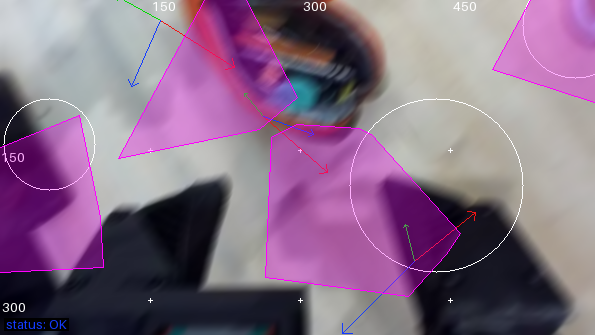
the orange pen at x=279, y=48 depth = 0.340 m.
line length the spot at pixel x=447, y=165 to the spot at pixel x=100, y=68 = 0.428 m.
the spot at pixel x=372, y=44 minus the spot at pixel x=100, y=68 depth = -0.144 m.
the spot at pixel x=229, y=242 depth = 0.391 m.
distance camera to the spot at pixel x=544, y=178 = 0.339 m.
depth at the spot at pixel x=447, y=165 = 0.354 m.
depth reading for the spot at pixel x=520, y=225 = 0.342 m.
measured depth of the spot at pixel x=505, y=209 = 0.344 m.
